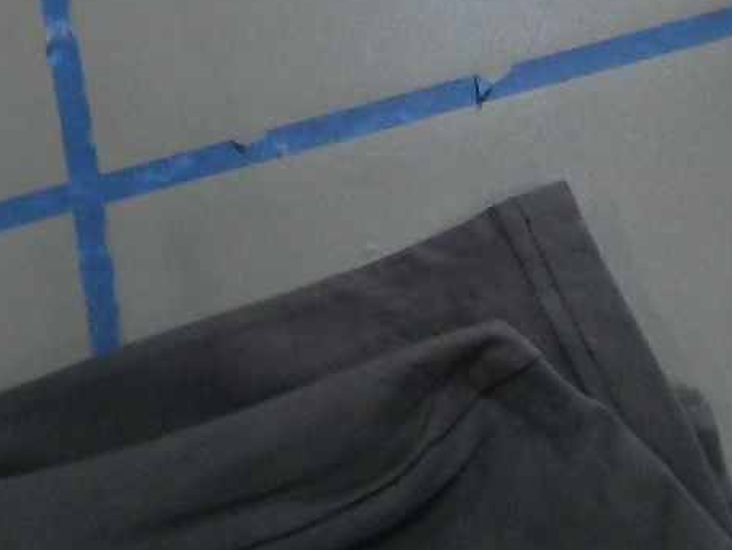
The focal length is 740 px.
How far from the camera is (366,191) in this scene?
225 millimetres

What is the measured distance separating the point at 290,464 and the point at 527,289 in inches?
3.23

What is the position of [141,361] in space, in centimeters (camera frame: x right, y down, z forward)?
(-6.5, 2.5, 21.6)

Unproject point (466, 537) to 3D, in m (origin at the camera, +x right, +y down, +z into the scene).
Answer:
(0.026, 0.069, 0.196)

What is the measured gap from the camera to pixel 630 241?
214 millimetres

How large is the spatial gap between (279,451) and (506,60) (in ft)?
0.452

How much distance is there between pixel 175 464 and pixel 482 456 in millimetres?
84

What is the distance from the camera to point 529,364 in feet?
0.667

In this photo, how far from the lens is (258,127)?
23.4 centimetres

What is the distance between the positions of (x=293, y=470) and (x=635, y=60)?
0.529 ft

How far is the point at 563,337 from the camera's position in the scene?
0.207 meters

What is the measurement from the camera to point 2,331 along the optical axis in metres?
0.223

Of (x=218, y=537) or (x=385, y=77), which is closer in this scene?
(x=218, y=537)

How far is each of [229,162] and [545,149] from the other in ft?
0.320

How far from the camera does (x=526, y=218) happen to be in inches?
8.57

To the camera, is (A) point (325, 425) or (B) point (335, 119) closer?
(A) point (325, 425)

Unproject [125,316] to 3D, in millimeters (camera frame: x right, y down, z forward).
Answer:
(-71, 12, 221)

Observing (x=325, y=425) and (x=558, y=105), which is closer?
(x=325, y=425)

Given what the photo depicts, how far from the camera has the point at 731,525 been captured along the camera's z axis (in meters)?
0.191

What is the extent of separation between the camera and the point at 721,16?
0.756ft

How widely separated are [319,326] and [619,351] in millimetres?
84
